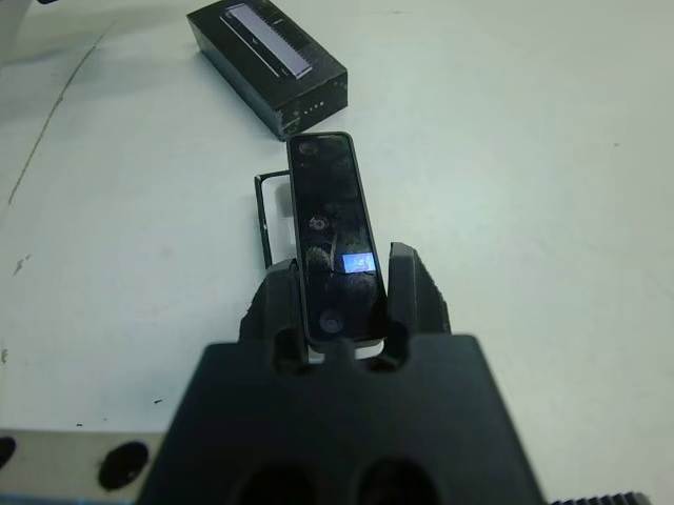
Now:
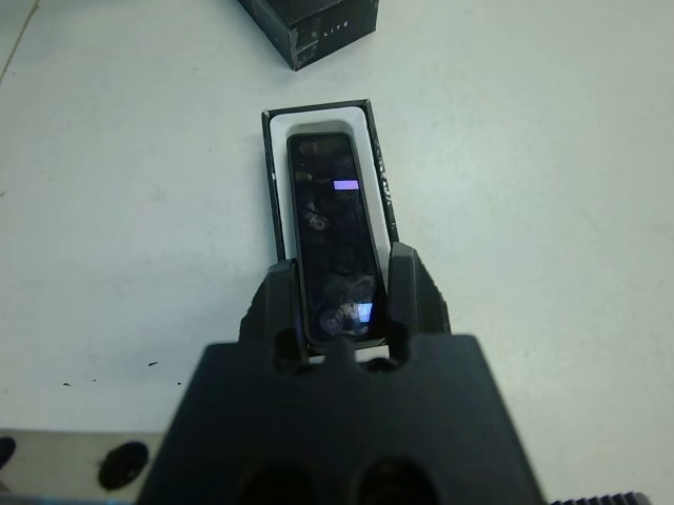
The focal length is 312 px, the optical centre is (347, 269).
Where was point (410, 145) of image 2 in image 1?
[382, 196]
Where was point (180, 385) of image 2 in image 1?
hidden
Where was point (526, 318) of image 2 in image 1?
[497, 340]
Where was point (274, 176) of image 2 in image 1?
[265, 226]
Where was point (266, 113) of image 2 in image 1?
[258, 177]
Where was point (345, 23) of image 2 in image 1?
[322, 103]
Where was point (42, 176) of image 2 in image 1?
[64, 239]
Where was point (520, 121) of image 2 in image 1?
[476, 170]
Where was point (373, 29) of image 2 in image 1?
[346, 105]
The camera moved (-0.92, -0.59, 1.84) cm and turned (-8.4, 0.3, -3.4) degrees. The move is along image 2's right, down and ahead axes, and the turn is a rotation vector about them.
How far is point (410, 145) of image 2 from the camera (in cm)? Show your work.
Same point in image 1: (382, 196)
Lens distortion: small
Without the rotation = (382, 196) rotated by (8.4, -0.3, 3.4) degrees = (388, 148)
Shift in x = 388 − 410 = -22 px
Pixels from centre = 388 − 347 = 41 px
Depth = (focal length × move right − pixels from centre × move ahead) / shift = (312 × (-0.92) − 41 × 1.84) / (-22) = (-287.04 − 75.44) / (-22) = -362.48 / (-22) = 16.5 cm
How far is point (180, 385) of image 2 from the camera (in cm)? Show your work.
Same point in image 1: hidden, so can't triangulate
Depth ≈ 13.2 cm
